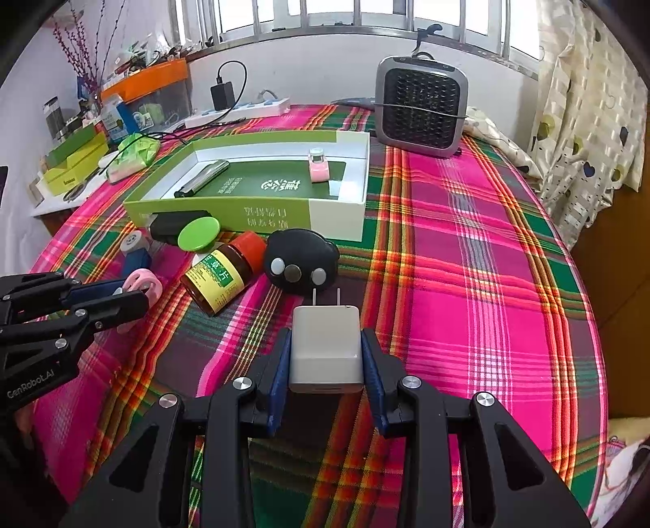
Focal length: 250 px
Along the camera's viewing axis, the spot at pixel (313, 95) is 0.572 m out.
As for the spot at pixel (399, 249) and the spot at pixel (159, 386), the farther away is the spot at pixel (399, 249).
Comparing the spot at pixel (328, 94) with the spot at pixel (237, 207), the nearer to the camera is the spot at pixel (237, 207).
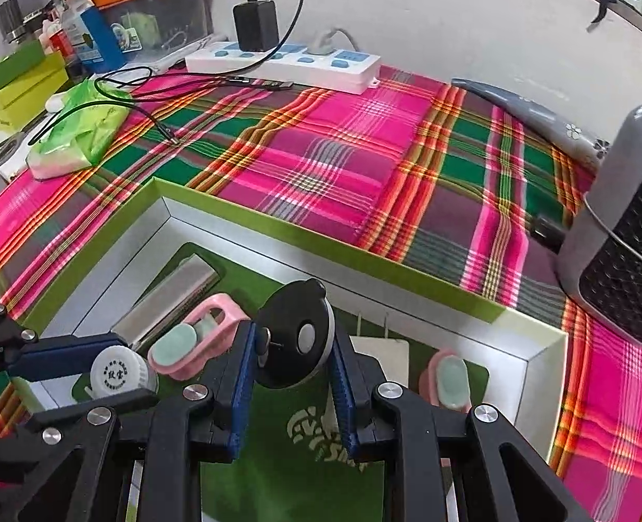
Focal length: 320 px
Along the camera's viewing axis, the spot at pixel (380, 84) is 0.321 m out.
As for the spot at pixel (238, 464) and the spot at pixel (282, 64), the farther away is the spot at pixel (282, 64).
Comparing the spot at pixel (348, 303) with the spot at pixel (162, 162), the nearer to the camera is the spot at pixel (348, 303).
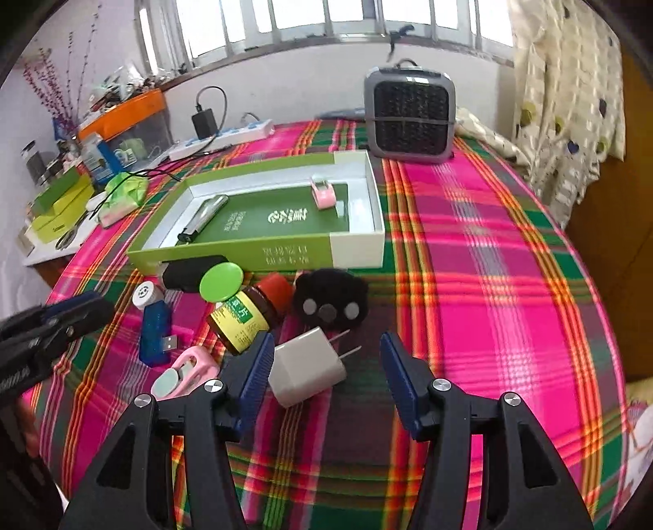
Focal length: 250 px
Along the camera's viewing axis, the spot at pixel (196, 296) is 0.191 m out.
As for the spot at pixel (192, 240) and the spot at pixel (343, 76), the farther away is the spot at pixel (343, 76).
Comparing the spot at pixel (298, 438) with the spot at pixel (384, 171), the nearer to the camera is the spot at pixel (298, 438).
